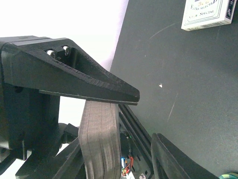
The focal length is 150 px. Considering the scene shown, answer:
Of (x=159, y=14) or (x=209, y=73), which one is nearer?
(x=209, y=73)

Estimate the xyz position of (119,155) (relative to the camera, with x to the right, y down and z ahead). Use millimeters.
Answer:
(1, 33, 73)

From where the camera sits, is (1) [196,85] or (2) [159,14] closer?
(1) [196,85]

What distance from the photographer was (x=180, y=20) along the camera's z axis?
25.9 cm

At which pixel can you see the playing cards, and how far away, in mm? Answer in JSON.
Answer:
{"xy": [100, 141], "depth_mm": 70}

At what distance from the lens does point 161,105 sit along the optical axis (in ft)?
0.97

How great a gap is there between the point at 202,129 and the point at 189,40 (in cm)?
14.5

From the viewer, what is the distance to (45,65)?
7.6cm

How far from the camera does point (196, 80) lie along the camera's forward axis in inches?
8.98

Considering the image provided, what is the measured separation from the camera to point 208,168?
20.7 centimetres

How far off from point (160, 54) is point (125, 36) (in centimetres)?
16.7

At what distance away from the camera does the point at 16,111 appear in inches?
3.59

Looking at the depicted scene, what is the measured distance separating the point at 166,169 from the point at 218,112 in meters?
0.17

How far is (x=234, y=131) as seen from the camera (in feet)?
0.59

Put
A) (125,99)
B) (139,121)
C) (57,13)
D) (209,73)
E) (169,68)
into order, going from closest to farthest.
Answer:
(125,99) → (209,73) → (169,68) → (139,121) → (57,13)

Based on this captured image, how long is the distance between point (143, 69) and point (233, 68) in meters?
0.19

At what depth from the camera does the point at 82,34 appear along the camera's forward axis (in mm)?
495

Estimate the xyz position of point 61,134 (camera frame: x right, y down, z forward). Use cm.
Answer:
(-5.6, 4.5, 14.5)
